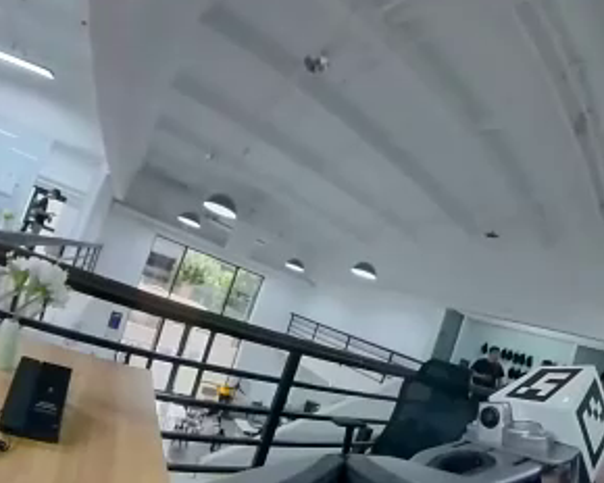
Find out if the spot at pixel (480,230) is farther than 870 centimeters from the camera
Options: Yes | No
No
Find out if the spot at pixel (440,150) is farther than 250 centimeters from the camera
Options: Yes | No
Yes
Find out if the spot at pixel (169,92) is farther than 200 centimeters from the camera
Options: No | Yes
Yes
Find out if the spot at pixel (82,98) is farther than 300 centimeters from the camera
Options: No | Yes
Yes
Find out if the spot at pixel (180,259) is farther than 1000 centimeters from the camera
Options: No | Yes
No
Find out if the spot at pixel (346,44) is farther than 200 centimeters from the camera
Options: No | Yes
Yes
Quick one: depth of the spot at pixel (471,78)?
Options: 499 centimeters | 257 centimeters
257 centimeters
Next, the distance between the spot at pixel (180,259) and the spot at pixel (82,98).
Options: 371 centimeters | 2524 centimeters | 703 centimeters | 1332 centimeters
371 centimeters
